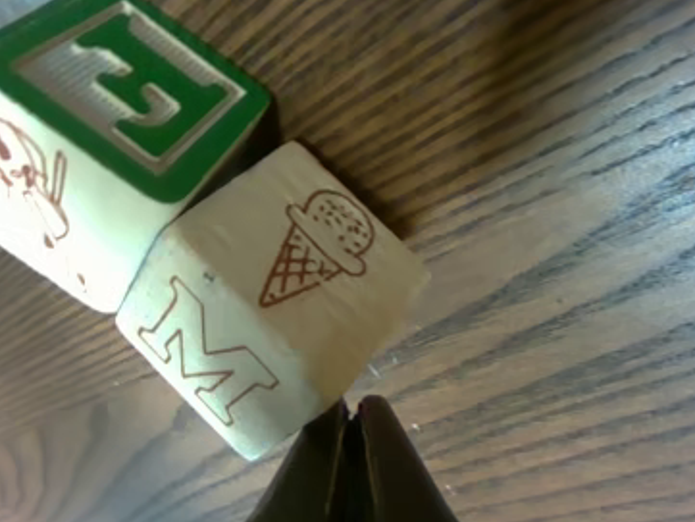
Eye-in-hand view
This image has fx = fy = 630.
(1) How wide do my fingers need to spread to hold the ice-cream-cone block near (280, 282) (metres)? Use a full sentence.
Solution: The ice-cream-cone block near (280, 282) has a width of 0.038 metres.
(2) For this image, determine the depth of the ice-cream-cone block near (280, 282). (Unit: metres) Use a full sentence.
Solution: The ice-cream-cone block near (280, 282) lies at roughly 0.084 metres from the camera.
